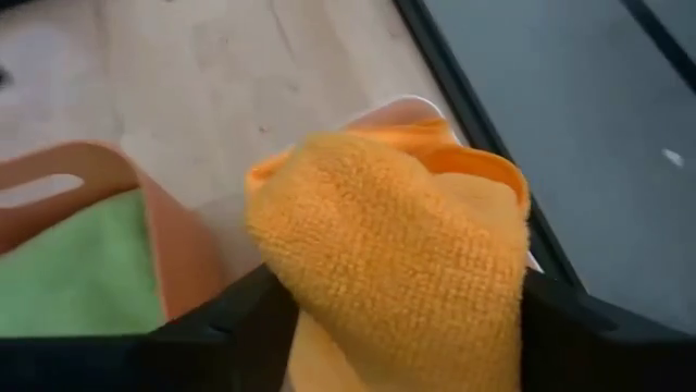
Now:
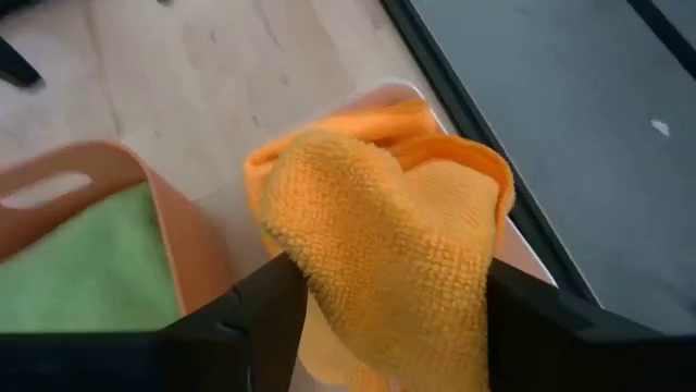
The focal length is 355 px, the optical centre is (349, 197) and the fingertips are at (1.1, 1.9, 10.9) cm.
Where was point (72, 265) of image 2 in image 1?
[55, 269]
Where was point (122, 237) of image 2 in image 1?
[111, 242]
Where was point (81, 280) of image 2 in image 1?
[63, 286]
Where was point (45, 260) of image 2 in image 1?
[26, 264]
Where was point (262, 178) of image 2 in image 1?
[262, 189]
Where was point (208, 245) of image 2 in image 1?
[201, 256]
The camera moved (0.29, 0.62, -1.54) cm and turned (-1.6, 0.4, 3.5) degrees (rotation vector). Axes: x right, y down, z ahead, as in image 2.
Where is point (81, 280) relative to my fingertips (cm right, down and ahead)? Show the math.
In image 1: (63, 286)
Lens distortion: small
Without the rotation = (63, 286) rotated by (1.6, -0.4, -3.5) degrees = (67, 293)
Disparity in x = 67 - 81 = -14 px
Pixels from centre = 67 - 349 = -282 px
Depth = (focal length * move right - pixels from centre * move ahead) / disparity = (355 * 0.29 - (-282) * (-1.54)) / (-14) = (102.95 - 434.28) / (-14) = -331.33 / (-14) = 23.7 cm
Right of the camera ~ -18.2 cm
Down from the camera ~ 5.6 cm
Offset = (right, down, depth) - fingertips = (-18.2, 5.6, 23.7) - (1.1, 1.9, 10.9) = (-19.3, 3.7, 12.8) cm
Would closing now pinch that exact spot? no
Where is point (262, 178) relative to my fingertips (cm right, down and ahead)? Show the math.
In image 1: (262, 189)
Lens distortion: small
Without the rotation = (262, 189) rotated by (1.6, -0.4, -3.5) degrees = (259, 184)
Disparity in y = 184 - 178 = 6 px, too small to triangulate
Depth by eye ~ 24.0 cm
Right of the camera = (x - centre x) * depth / focal length = (262 - 349) * 24.0 / 355 = -5.9 cm
Down from the camera = (y - centre y) * depth / focal length = (178 - 197) * 24.0 / 355 = -1.3 cm
Offset = (right, down, depth) - fingertips = (-5.9, -1.3, 24.0) - (1.1, 1.9, 10.9) = (-7.0, -3.2, 13.1) cm
Would closing now pinch that exact spot? no
